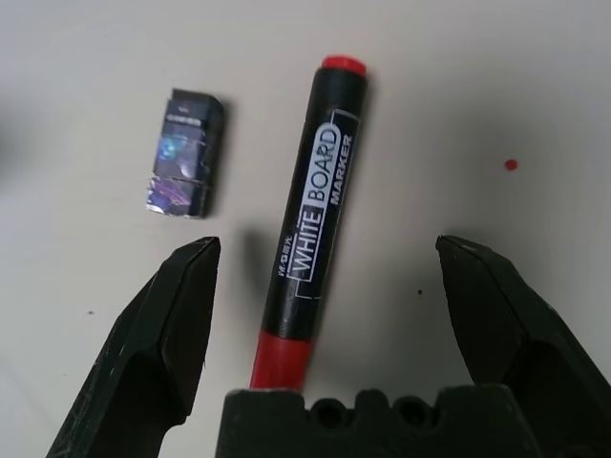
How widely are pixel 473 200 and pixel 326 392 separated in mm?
84

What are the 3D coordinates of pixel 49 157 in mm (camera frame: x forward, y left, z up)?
(142, 95, 27)

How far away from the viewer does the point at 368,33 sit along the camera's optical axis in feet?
0.44

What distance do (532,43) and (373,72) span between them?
54 millimetres

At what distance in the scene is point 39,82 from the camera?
0.471ft

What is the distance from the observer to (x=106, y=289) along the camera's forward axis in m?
0.14

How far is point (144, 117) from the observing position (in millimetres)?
139

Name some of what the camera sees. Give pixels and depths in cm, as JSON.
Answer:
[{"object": "pen", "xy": [315, 204], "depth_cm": 12.0}, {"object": "block", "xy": [186, 154], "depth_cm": 12.5}]

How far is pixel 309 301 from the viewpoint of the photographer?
121mm

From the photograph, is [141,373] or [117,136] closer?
[141,373]

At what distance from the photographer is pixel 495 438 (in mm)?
56

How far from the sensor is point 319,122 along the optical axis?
121 mm

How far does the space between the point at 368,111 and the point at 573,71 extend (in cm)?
7.0

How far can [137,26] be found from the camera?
14.0 centimetres

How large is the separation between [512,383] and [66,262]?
14.8 cm

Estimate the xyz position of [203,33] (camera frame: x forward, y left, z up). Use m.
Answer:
(0.138, 0.035, 0.071)

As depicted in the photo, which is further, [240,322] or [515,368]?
[240,322]
